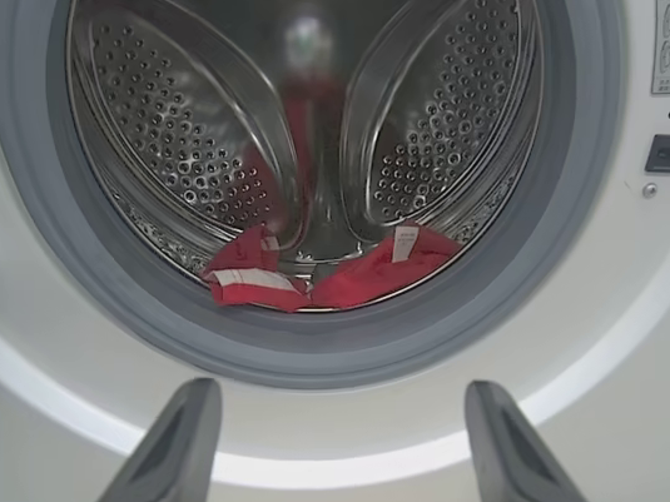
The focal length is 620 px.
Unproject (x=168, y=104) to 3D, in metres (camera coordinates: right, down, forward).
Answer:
(-0.170, -0.149, 0.639)

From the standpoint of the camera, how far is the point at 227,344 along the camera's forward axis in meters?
0.368

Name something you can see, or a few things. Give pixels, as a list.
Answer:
- drum (313, 266)

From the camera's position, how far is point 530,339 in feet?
1.223

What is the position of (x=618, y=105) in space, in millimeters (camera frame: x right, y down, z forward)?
(144, -74, 309)

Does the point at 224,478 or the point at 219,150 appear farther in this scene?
the point at 219,150

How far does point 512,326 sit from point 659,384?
0.343 feet

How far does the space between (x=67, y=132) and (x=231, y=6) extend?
0.351 meters

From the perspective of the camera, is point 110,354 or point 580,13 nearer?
point 580,13

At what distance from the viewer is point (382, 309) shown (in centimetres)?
40.3

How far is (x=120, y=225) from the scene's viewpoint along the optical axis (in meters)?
0.359

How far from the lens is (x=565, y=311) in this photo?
36.4 centimetres

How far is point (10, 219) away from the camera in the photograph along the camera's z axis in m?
0.320

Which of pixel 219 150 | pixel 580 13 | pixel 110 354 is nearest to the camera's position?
pixel 580 13

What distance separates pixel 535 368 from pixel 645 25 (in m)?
0.206

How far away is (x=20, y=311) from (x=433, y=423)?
0.263 m

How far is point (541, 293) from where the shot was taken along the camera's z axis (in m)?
0.359

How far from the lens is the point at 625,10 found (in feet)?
0.941
